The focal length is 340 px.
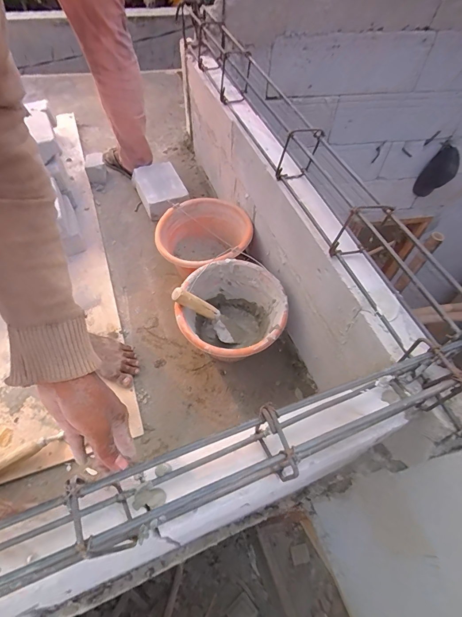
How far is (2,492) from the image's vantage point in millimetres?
703

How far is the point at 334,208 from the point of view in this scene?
2.163 feet

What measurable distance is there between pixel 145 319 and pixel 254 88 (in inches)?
25.66

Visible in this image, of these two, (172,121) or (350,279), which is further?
(172,121)

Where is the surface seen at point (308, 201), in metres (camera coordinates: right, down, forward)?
(0.155, -0.214, 0.687)

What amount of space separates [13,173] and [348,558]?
1183 mm

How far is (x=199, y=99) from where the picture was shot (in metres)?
1.068

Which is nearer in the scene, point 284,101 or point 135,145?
point 284,101

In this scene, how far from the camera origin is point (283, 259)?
0.809 metres

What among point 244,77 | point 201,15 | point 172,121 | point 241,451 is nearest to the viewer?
point 241,451

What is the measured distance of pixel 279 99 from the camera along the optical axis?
77.1 centimetres

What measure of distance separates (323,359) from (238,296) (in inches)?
11.19

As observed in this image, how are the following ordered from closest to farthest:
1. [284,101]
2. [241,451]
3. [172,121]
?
[241,451] < [284,101] < [172,121]

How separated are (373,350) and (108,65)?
1.046 m

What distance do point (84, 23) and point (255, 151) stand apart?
593mm

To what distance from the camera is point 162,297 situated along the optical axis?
995mm

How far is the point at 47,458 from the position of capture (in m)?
0.739

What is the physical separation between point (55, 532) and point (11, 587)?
0.054m

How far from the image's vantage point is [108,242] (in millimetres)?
1113

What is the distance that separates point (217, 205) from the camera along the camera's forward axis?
3.241 ft

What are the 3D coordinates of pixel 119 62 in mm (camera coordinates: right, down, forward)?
(-319, -704, 981)

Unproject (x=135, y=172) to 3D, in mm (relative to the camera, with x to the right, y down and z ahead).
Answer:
(-324, -461, 1163)

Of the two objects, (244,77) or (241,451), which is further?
(244,77)
